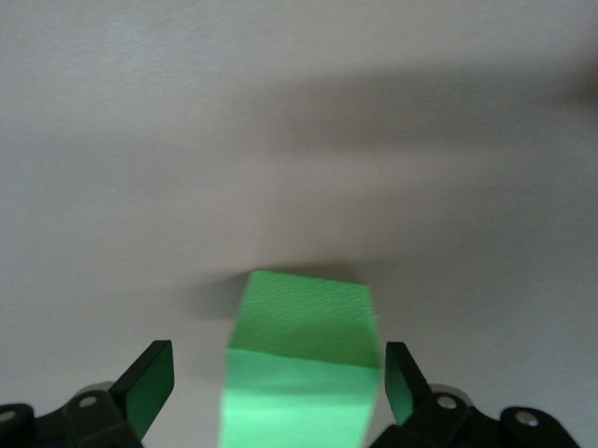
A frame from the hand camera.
left or right the green block at pixel (301,369) ... right
